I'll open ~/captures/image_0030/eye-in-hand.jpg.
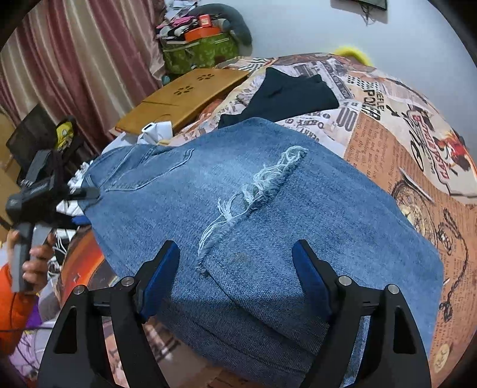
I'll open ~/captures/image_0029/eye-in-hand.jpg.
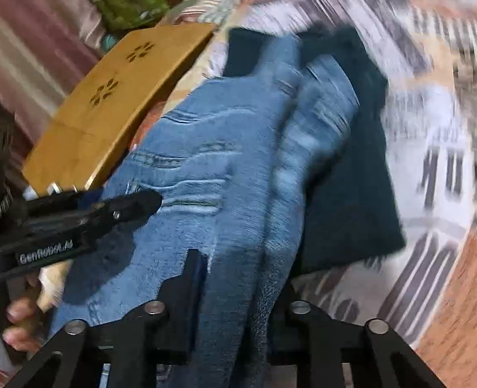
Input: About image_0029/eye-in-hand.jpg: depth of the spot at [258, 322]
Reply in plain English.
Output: The spot at [258, 322] has a depth from the camera of 8.6 cm.
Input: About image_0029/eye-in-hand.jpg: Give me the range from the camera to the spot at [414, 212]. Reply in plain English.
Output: The spot at [414, 212] sits 11.4 cm from the camera.
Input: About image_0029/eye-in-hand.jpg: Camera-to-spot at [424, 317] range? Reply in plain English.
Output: The range from the camera to the spot at [424, 317] is 9.7 cm.
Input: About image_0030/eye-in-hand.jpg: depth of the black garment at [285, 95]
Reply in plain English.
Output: The black garment at [285, 95] sits 39.1 cm from the camera.
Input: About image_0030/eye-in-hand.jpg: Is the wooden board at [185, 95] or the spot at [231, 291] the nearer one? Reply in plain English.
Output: Of the wooden board at [185, 95] and the spot at [231, 291], nearest the camera position is the spot at [231, 291].
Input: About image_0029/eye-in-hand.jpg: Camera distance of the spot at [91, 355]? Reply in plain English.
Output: The picture puts the spot at [91, 355] at a depth of 5.9 cm.
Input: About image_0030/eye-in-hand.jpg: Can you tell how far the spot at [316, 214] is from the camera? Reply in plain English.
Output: The spot at [316, 214] lies at roughly 12.7 cm from the camera.
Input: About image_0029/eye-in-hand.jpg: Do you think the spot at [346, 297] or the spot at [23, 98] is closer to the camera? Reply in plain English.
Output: Measured from the camera, the closer of the spot at [346, 297] and the spot at [23, 98] is the spot at [346, 297].
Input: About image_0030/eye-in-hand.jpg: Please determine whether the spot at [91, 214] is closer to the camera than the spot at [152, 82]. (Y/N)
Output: Y
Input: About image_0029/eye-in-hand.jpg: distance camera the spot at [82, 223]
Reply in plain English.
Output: The depth of the spot at [82, 223] is 11.5 cm.
